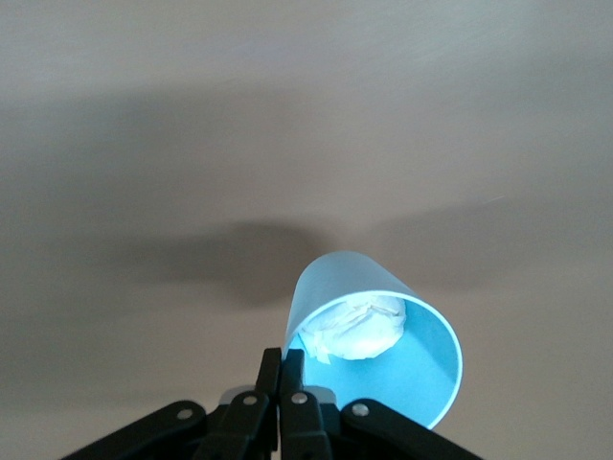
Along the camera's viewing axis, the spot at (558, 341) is 33.1 cm out.
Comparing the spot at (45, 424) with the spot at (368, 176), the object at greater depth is the spot at (45, 424).
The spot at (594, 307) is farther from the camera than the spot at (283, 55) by 8.6 cm.
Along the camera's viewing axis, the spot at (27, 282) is 29.0 cm out.
